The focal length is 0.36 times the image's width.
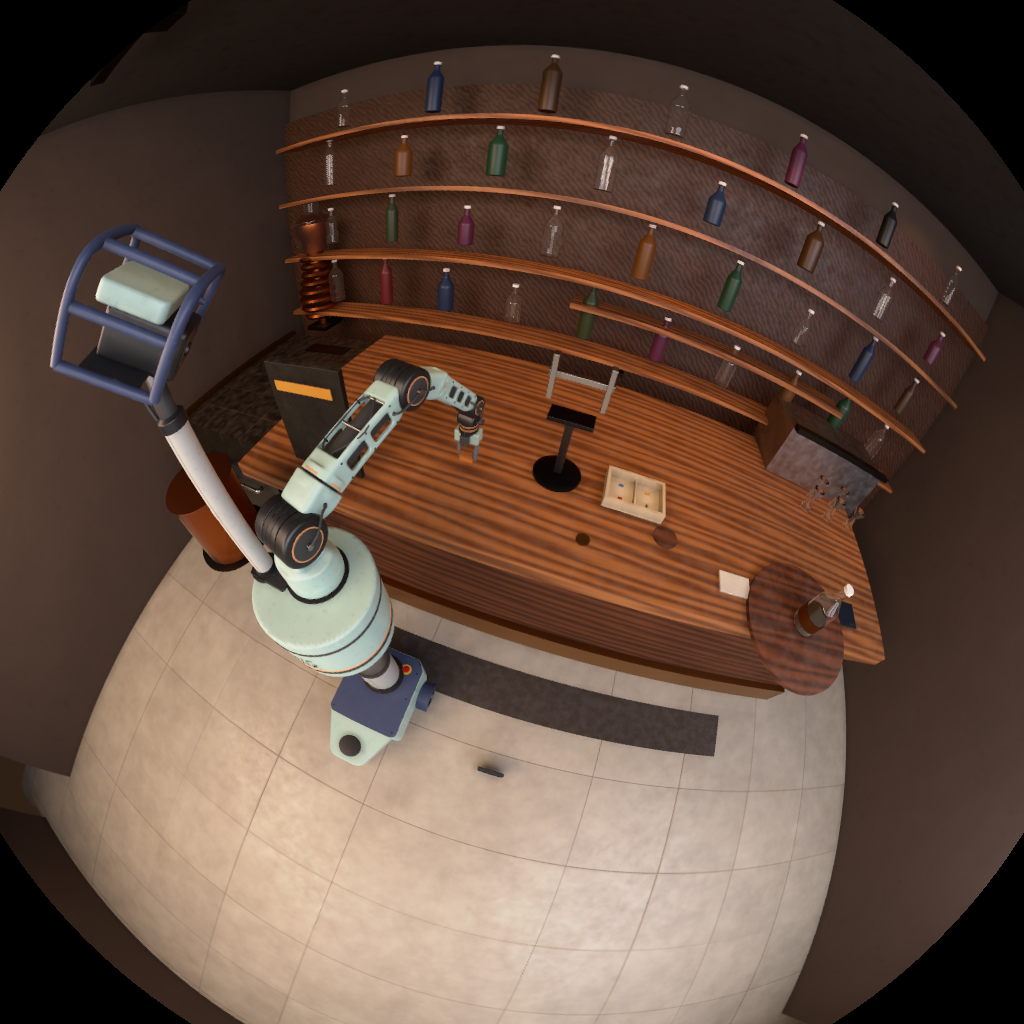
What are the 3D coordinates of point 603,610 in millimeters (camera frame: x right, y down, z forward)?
(366, 394, 1389)

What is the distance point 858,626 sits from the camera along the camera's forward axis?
1.043 metres

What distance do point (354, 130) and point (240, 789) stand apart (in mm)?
3442

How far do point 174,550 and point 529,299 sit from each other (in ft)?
9.697

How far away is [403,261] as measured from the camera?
1910 millimetres

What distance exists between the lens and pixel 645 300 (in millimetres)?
1452

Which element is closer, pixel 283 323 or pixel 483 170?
pixel 483 170

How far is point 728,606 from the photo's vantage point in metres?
1.081

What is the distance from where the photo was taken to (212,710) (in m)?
1.313

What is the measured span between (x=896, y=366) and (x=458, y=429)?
2.729m

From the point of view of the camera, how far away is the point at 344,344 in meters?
1.989

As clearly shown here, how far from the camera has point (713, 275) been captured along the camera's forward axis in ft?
4.841

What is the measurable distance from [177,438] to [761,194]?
7.981 ft

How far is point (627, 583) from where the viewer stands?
1108 mm

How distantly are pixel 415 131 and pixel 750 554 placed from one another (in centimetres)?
279.2

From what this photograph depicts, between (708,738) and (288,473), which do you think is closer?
(288,473)

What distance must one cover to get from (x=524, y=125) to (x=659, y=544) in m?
2.037

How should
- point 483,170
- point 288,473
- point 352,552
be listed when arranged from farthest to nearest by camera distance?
point 483,170 → point 288,473 → point 352,552

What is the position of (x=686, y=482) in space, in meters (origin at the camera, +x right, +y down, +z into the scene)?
(0.756, -0.128, 1.452)

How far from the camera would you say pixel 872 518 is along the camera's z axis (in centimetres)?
192.7

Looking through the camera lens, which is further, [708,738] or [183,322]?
[708,738]

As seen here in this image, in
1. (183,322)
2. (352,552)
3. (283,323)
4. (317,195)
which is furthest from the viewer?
(283,323)

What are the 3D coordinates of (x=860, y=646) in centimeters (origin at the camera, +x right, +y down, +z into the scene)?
(150.7, 58.2, 98.0)
